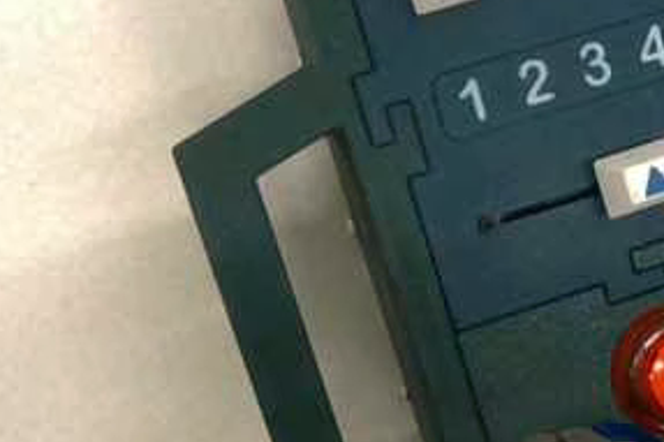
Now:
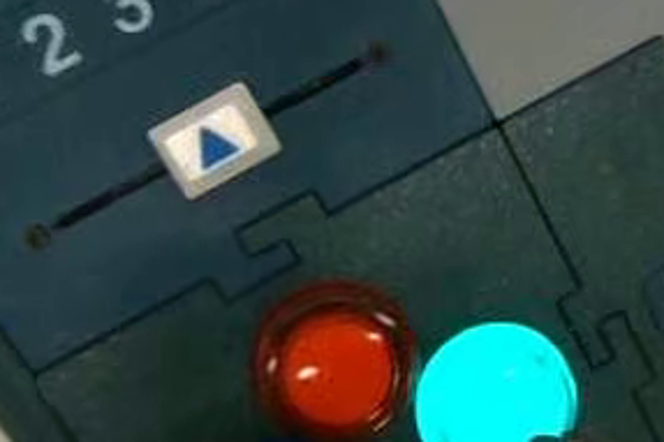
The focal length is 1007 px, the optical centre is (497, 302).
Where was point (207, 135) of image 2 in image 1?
[653, 171]
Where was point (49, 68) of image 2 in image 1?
[530, 99]
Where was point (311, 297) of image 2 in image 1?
out of view
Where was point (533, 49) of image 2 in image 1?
out of view
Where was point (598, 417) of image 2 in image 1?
out of view
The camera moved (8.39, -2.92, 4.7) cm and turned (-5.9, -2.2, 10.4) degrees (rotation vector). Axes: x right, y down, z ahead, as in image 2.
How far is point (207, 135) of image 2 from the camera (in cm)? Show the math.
In image 1: (653, 171)
Lens distortion: small
Without the rotation = (653, 171) rotated by (5.9, 2.2, -10.4) degrees = (660, 33)
Disparity in x = 660 - 207 = 453 px
Pixels from centre = 660 - 497 = 163 px
Depth = (focal length · move right - pixels from centre · move ahead) / disparity = (1007 · 8.39 - 163 · 4.7) / 453 = (8448.73 - 766.1) / 453 = 7682.63 / 453 = 17.0 cm
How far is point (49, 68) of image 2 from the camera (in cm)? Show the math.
In image 1: (530, 99)
Lens distortion: small
Without the rotation = (530, 99) rotated by (5.9, 2.2, -10.4) degrees = (522, -18)
Disparity in x = 522 - 49 = 473 px
Pixels from centre = 522 - 497 = 25 px
Depth = (focal length · move right - pixels from centre · move ahead) / disparity = (1007 · 8.39 - 25 · 4.7) / 473 = (8448.73 - 117.5) / 473 = 8331.23 / 473 = 17.6 cm
